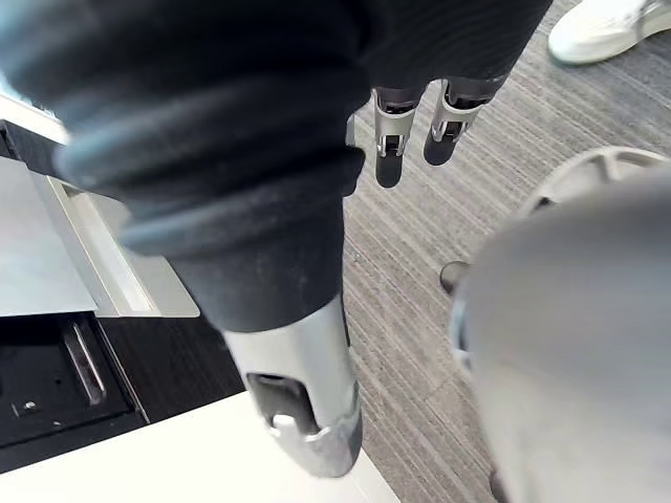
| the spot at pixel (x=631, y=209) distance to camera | 11.1 centimetres |
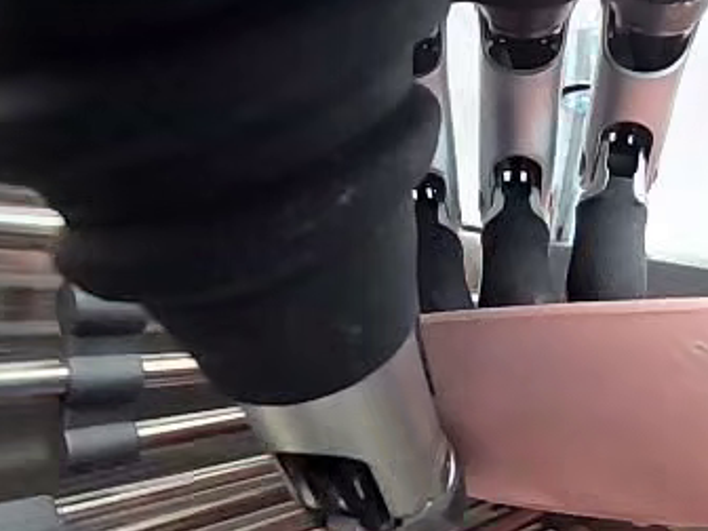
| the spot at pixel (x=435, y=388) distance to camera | 10.0 centimetres |
